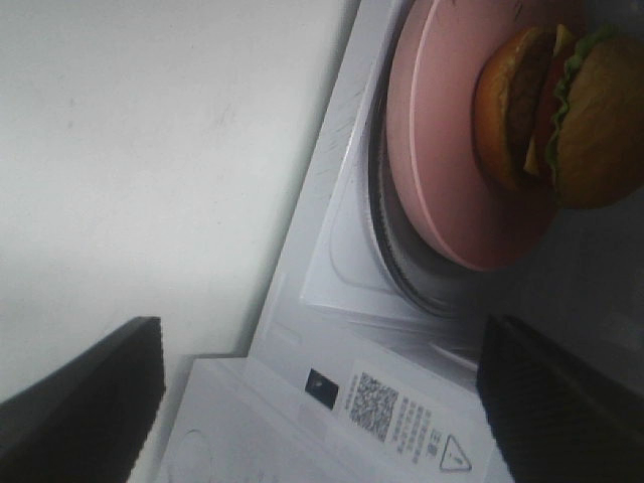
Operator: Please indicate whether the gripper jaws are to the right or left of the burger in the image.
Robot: left
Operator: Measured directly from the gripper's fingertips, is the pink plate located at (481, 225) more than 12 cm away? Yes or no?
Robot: yes
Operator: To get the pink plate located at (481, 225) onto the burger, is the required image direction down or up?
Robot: up
